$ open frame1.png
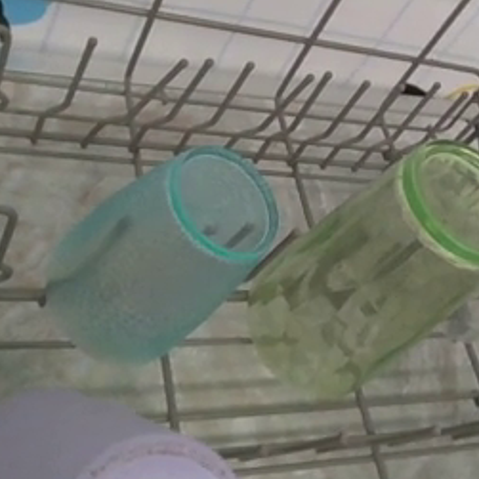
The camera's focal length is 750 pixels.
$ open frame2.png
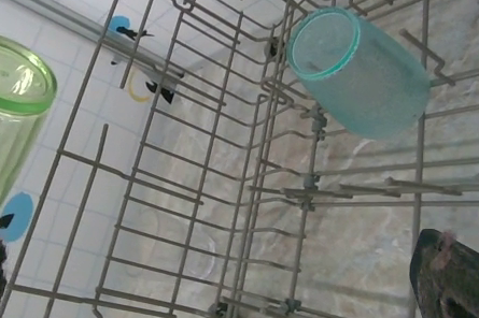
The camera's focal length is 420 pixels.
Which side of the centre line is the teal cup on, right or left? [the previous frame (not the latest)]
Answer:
Left.
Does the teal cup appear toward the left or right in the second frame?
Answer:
Right.
